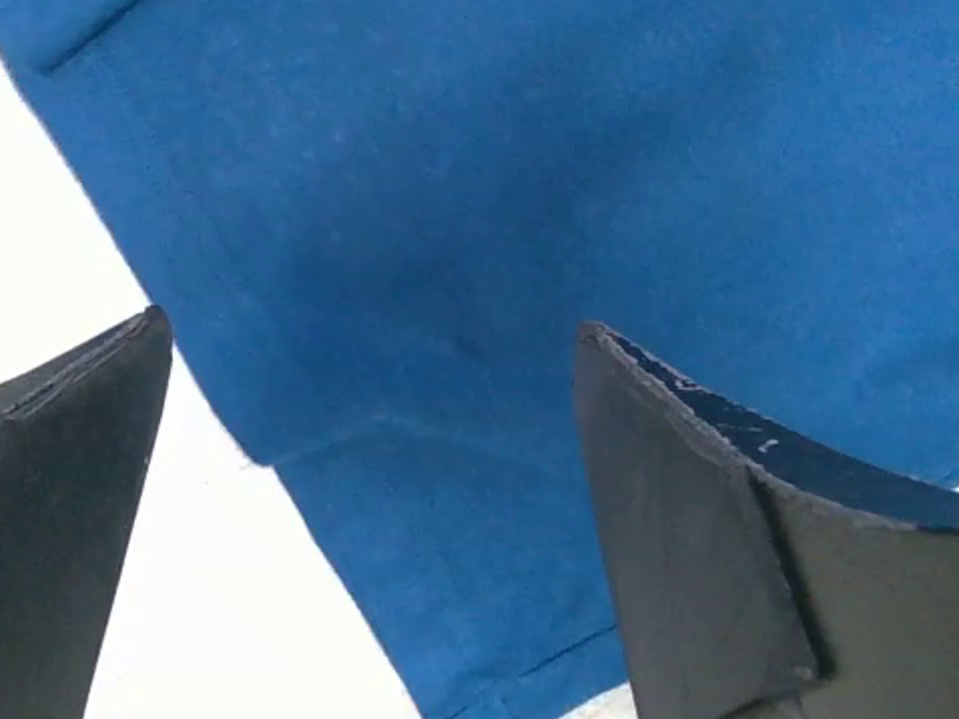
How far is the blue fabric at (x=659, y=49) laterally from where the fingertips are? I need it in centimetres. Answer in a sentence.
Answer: Measured left/right from the fingertips, the blue fabric at (x=659, y=49) sits 7.1 centimeters to the right.
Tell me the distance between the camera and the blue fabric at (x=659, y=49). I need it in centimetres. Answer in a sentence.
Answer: The camera depth at the blue fabric at (x=659, y=49) is 20.1 centimeters.
